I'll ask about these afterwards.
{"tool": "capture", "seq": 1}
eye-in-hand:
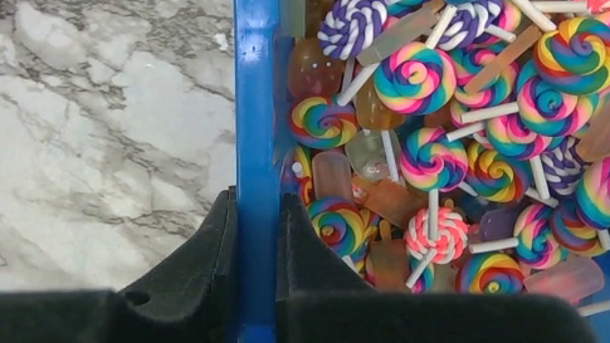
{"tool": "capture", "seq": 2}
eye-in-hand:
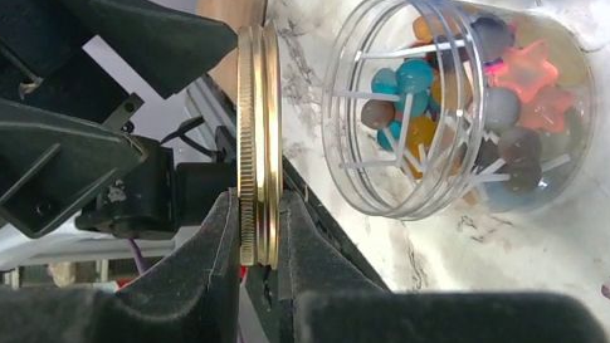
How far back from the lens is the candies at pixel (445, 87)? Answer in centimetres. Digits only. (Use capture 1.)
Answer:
16.1
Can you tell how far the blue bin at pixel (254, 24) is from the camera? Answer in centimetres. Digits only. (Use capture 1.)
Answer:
11.9
